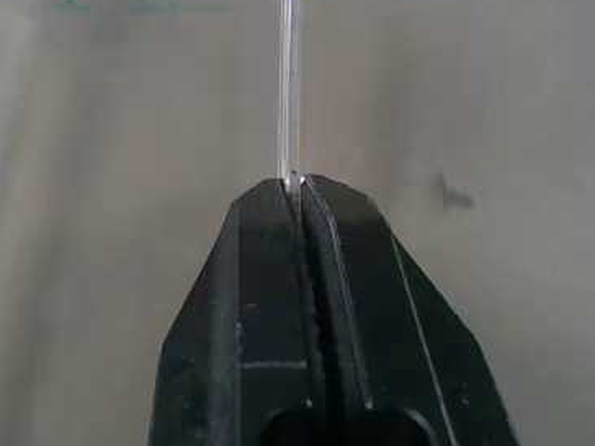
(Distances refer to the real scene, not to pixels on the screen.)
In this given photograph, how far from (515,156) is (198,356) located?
9.4 cm

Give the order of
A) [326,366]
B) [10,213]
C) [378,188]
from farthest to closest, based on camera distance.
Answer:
[378,188] → [10,213] → [326,366]

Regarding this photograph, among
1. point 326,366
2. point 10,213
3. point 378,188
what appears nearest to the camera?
point 326,366

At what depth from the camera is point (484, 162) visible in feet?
0.433

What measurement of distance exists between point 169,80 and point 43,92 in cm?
2.3

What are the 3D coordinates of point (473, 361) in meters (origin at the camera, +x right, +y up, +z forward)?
(0.017, -0.013, 0.065)

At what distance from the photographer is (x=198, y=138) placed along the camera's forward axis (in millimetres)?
116

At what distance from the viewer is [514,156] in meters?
0.135

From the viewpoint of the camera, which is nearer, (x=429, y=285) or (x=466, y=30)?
(x=429, y=285)

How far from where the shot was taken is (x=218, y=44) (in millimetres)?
122

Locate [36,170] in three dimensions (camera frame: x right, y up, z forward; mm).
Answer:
(-44, 9, 105)

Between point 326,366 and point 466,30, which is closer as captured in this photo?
point 326,366

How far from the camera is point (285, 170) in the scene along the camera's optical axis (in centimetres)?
11.9

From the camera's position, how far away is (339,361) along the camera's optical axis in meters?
0.062

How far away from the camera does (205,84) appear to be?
0.119 m

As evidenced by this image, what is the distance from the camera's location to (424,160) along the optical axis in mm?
127

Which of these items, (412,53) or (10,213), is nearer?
(10,213)

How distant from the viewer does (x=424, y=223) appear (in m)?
0.124

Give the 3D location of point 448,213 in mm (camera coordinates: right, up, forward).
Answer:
(28, 2, 126)

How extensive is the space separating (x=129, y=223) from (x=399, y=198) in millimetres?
50

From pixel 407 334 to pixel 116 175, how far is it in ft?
0.211

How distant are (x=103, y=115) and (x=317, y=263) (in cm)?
5.8

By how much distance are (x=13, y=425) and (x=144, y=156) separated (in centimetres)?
4.8
